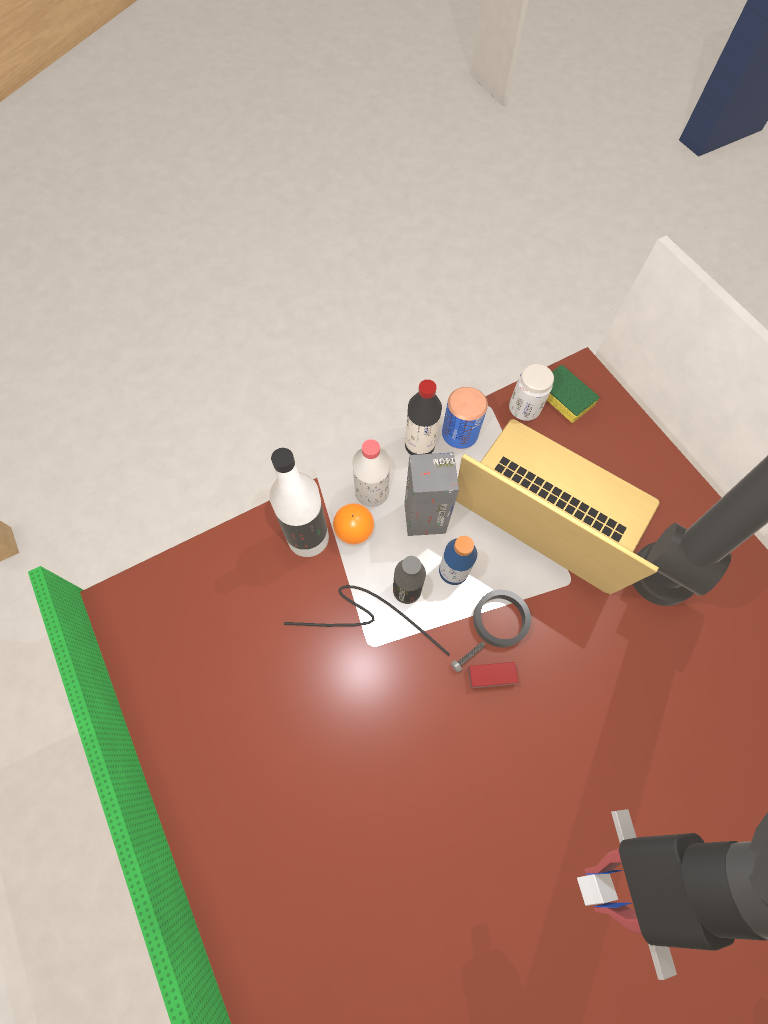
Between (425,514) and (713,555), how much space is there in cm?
44.4

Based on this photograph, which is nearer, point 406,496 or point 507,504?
point 507,504

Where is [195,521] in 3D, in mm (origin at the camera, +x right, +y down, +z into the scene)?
(-692, 35, 2012)

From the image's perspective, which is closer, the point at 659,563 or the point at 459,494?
the point at 659,563

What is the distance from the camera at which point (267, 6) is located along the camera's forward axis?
11.172 feet

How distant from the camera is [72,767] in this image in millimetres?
1681

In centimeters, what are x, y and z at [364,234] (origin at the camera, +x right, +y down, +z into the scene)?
(-9.3, -132.3, 261.5)

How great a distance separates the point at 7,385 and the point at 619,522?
2.39 m

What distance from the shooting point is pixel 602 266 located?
2546mm

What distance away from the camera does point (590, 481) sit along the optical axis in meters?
1.05

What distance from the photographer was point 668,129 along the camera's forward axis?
2.96 metres

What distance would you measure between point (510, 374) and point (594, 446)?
1278 mm

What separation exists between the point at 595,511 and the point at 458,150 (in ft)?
8.66

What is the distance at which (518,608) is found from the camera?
96.0 centimetres

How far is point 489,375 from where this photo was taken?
2290mm

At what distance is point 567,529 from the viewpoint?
0.84 metres

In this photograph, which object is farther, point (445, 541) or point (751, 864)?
point (445, 541)
